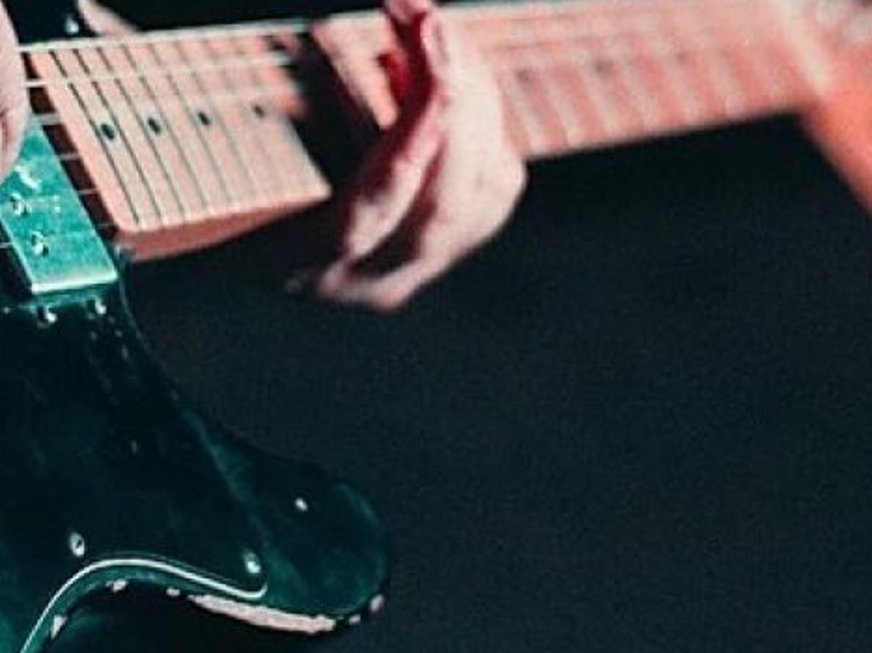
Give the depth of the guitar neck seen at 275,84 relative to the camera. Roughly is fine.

87 centimeters.

